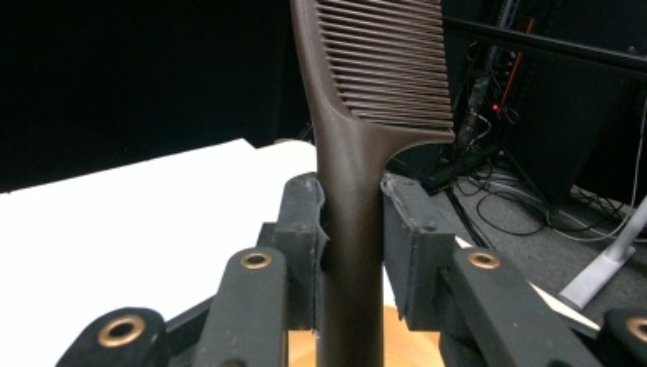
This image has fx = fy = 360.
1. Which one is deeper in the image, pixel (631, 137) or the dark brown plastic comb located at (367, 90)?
pixel (631, 137)
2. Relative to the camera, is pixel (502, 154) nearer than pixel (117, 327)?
nope
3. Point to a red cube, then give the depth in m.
red cube not found
